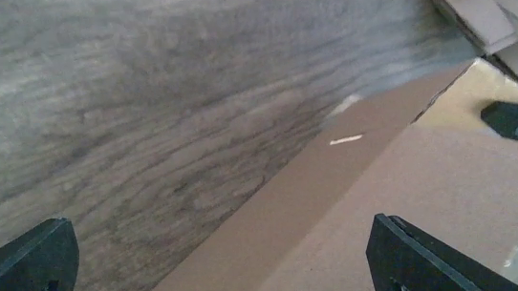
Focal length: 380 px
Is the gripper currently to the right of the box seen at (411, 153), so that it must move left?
No.
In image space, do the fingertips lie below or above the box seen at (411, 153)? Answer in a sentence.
In the picture, the fingertips are below the box seen at (411, 153).
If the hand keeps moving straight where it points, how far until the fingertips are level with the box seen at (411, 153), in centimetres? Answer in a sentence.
The gripper's remaining advance to be level with the box seen at (411, 153) is 6 cm.
